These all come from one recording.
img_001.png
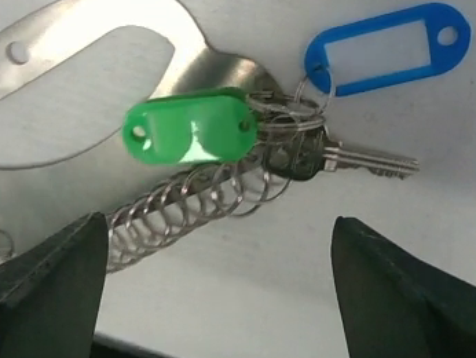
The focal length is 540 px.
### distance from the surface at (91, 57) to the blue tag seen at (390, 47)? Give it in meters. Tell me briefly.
About 0.098 metres.

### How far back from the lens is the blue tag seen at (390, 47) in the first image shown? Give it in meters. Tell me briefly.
That's 0.162 metres.

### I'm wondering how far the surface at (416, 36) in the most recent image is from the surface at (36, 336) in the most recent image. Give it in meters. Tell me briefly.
About 0.130 metres.

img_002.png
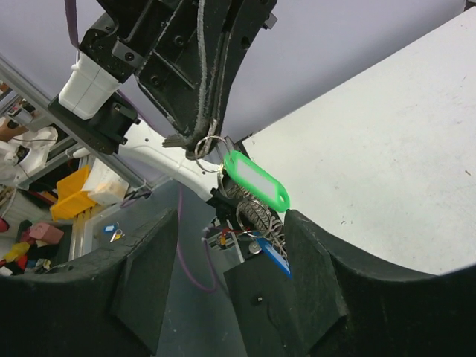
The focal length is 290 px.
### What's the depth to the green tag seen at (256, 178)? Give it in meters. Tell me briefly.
It's roughly 0.154 metres from the lens.

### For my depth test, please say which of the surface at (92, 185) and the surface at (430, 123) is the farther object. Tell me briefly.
The surface at (92, 185) is further away.

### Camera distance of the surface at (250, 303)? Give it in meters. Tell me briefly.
Looks like 0.563 metres.

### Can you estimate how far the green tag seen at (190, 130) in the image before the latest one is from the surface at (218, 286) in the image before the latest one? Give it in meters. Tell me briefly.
Roughly 0.080 metres in a straight line.

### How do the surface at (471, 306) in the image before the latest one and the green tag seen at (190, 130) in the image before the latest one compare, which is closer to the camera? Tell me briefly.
the surface at (471, 306) in the image before the latest one

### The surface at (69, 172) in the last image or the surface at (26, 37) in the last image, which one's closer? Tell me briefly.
The surface at (26, 37) in the last image is the nearer one.

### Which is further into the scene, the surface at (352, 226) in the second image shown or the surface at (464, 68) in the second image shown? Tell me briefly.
The surface at (464, 68) in the second image shown is farther.

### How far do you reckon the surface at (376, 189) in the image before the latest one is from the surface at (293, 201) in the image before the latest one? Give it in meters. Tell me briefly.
About 0.030 metres, straight-line.

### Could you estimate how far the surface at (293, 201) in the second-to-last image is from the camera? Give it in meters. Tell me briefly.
Roughly 0.199 metres from the viewpoint.

